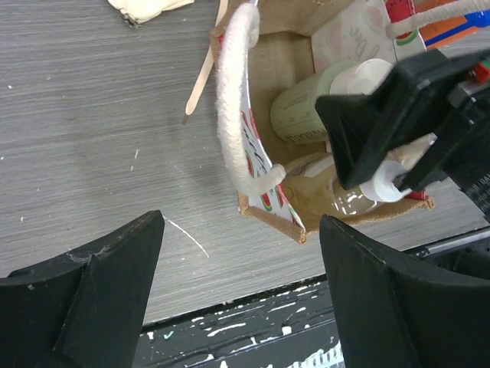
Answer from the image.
The left/right gap between the gripper fingers and the cream loop handle at (x=441, y=13) measures 6.0in to the right.
Along the tool axis, the cream loop handle at (x=441, y=13) sits beyond the tool tip by 6.5in.
